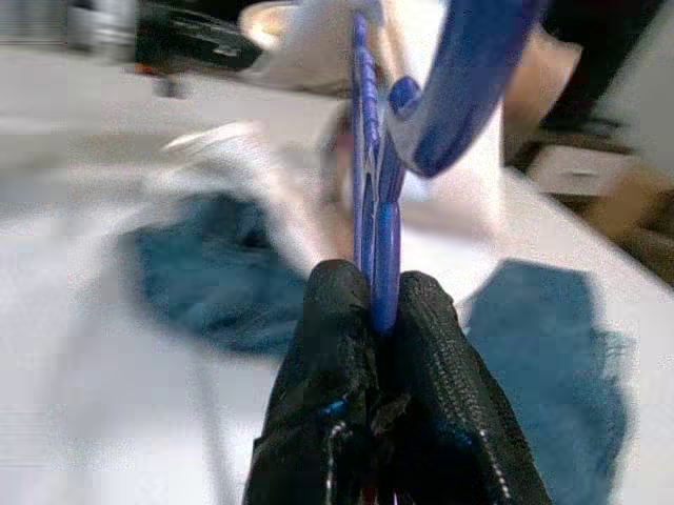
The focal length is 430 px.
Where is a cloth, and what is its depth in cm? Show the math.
Position in the image: (214, 276)
Edges: (166, 318), (276, 252)
Apparent size = sqrt((276 - 166)^2 + (318 - 252)^2) = 128 px
Real size ≈ 6.8 cm
Depth = focal length * real size / apparent size = 430 * 6.8 / 128 = 22.8 cm
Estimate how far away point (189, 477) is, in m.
0.183
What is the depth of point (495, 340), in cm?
28.0
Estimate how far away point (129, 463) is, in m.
0.180
